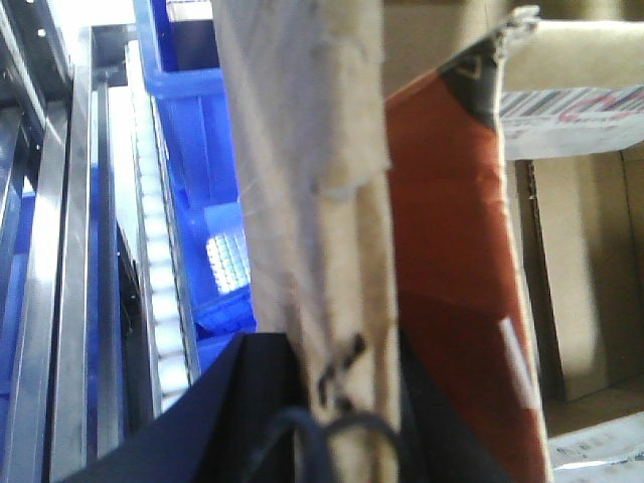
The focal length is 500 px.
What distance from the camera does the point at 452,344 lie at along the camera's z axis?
121 millimetres

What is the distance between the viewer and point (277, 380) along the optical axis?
0.286 ft

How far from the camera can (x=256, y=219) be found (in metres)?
0.171

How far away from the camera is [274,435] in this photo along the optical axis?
7.6 centimetres

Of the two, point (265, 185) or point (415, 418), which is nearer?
point (415, 418)

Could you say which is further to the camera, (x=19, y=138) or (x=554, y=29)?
(x=19, y=138)

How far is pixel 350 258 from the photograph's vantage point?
71 mm

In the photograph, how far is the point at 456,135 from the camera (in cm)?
10.7

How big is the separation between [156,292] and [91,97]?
0.301m

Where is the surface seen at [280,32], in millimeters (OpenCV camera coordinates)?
(-6, -35, 92)

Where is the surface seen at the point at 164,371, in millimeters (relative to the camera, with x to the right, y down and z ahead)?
(-130, 135, 444)

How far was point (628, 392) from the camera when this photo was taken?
0.977 ft

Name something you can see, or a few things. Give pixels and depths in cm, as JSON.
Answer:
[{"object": "red-printed cardboard panel", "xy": [453, 252], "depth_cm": 11.6}, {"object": "barcode label", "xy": [574, 116], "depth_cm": 20.2}, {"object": "brown cardboard box", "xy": [301, 150], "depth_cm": 8.5}]

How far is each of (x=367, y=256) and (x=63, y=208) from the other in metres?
0.510

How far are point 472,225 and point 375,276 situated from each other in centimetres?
4.5

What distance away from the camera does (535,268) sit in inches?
11.97

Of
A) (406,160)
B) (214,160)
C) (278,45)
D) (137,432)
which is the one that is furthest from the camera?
(214,160)

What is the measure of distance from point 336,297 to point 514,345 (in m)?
0.055
